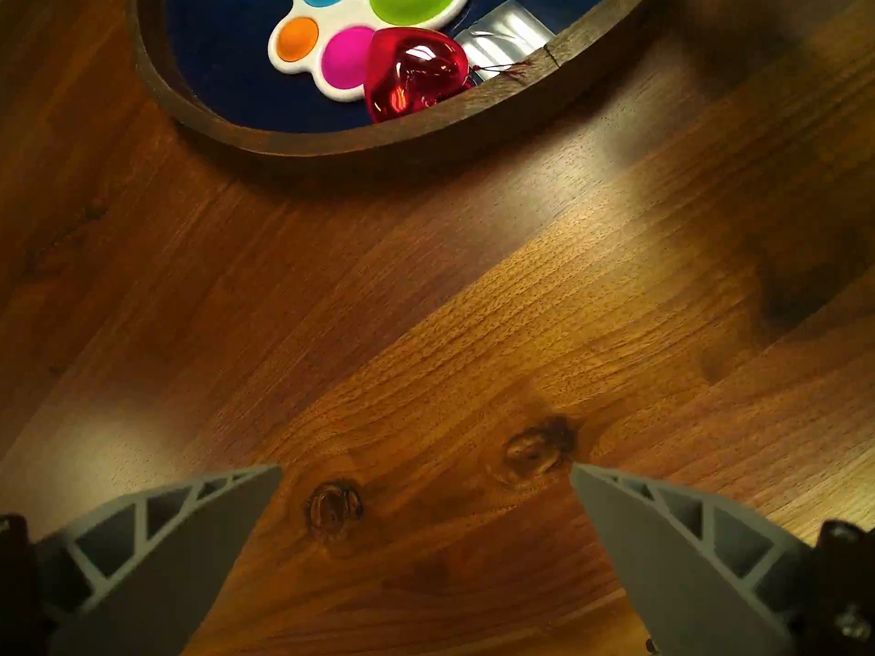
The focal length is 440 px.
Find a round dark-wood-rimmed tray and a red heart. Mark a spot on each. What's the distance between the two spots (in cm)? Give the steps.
Round dark-wood-rimmed tray: pixel (585, 49), depth ≈ 19.8 cm
Red heart: pixel (418, 68), depth ≈ 23.0 cm
Gap in the image plane ≈ 8.2 cm
Depth gap = 23.0 - 19.8 = 3.2 cm
Straight-line distance = sqrt(gap in the image plane^2 + depth gap^2) = sqrt(8.2^2 + 3.2^2) = 8.8 cm
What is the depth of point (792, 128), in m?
0.21
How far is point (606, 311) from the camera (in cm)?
24.6
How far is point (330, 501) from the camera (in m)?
0.30
